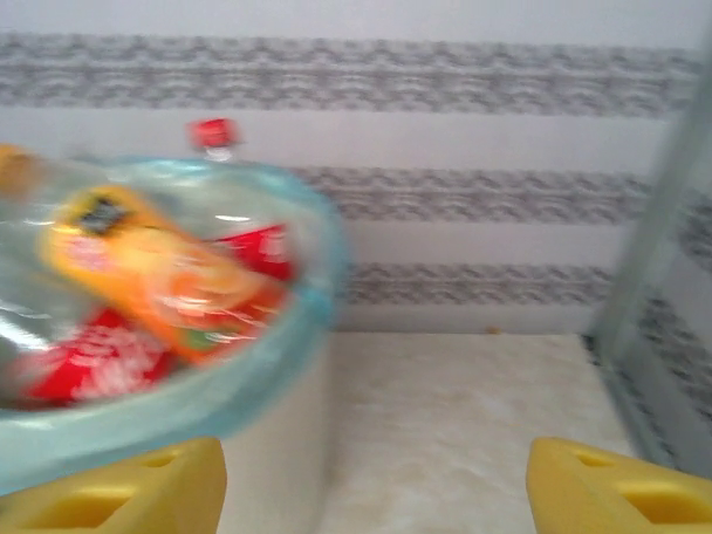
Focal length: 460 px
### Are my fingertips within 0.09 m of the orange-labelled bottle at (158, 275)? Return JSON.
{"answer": false}

